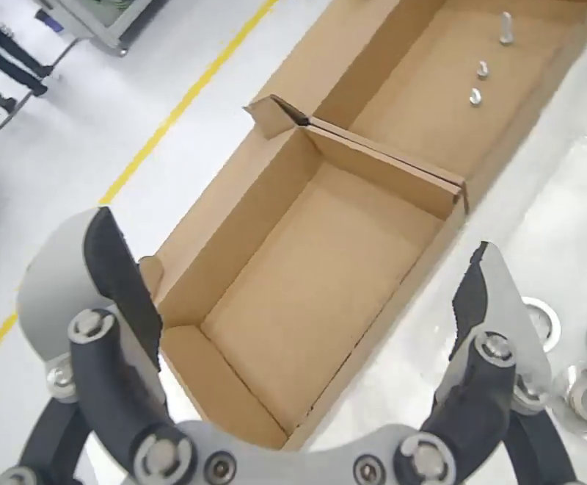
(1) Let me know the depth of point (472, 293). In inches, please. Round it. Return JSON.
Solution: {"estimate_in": 4}
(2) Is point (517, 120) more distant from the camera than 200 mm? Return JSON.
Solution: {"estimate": true}
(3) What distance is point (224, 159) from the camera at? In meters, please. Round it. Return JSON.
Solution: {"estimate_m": 1.69}
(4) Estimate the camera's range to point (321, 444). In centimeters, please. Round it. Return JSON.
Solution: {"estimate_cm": 35}
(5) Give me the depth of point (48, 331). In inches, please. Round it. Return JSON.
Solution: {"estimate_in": 3}
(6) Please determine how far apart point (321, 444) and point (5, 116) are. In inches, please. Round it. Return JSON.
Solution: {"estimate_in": 182}
